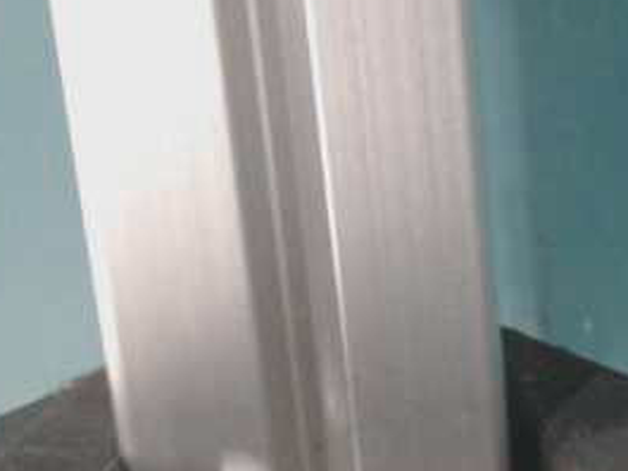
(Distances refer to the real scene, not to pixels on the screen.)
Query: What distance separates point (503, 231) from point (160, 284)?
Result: 172 millimetres
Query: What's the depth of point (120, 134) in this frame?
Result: 107 millimetres
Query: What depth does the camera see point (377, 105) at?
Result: 107 millimetres
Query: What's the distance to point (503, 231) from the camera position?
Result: 275 millimetres
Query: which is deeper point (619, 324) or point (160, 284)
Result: point (619, 324)
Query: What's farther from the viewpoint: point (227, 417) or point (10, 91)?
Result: point (10, 91)
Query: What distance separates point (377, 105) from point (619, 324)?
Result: 181 millimetres
